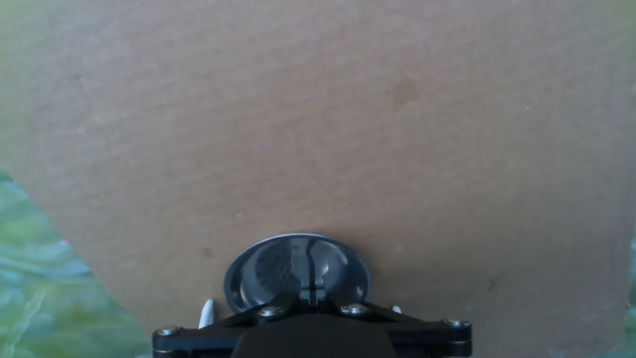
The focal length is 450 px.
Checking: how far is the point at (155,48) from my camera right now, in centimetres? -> 16.9
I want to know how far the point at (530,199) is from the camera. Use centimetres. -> 21.8
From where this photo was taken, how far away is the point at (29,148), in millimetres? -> 195
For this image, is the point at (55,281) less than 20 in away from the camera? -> Yep.
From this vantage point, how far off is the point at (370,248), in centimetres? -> 23.5
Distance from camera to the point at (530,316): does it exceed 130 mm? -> Yep.
